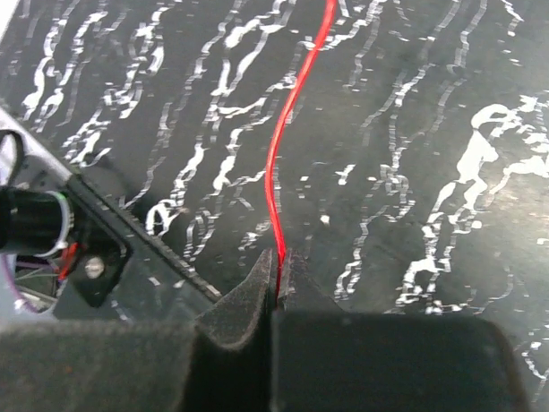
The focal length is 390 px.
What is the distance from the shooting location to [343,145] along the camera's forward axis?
0.274 m

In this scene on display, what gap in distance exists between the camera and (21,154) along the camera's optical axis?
0.422m

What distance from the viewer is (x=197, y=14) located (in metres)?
0.361

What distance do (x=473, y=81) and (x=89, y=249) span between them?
35.7 centimetres

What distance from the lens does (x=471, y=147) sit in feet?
0.762

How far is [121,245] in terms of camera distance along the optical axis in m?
0.364

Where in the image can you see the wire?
(287, 109)

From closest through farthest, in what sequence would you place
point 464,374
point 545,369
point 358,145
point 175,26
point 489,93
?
point 464,374 < point 545,369 < point 489,93 < point 358,145 < point 175,26

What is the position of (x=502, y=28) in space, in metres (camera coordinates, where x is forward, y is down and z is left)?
(0.232, -0.111, -0.142)

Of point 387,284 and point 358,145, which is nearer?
point 387,284

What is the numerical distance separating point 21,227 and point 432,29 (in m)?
0.365

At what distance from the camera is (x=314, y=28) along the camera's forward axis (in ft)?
0.978

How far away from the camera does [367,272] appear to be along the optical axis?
0.254 m

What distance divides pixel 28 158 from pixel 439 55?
1.450ft

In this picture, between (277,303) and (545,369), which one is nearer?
(277,303)

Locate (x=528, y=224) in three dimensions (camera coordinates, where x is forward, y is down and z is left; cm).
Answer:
(21.2, 1.0, -14.6)

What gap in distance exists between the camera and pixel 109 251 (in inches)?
14.57

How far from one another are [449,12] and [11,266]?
1.608 ft
